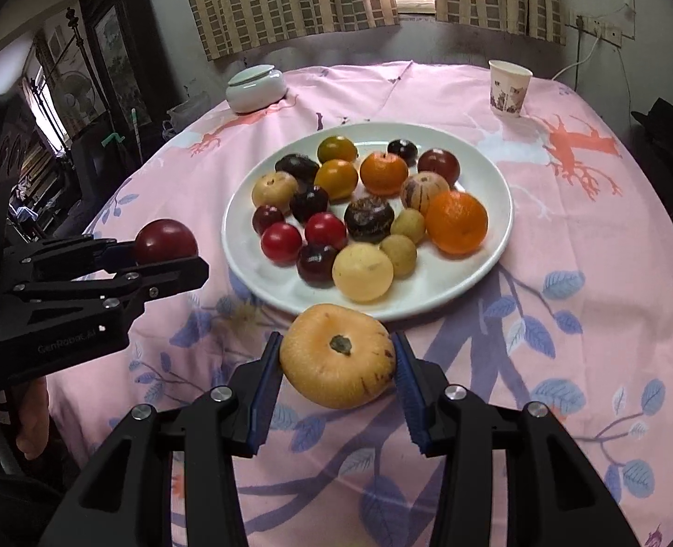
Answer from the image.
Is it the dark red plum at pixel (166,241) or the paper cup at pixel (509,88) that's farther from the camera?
the paper cup
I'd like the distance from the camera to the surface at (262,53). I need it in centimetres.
101.8 cm
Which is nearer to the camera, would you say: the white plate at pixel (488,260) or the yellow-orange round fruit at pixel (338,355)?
the yellow-orange round fruit
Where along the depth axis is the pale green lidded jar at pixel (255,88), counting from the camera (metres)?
0.486 m
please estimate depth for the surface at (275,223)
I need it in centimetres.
22.4 cm
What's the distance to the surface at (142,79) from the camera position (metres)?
1.038 m
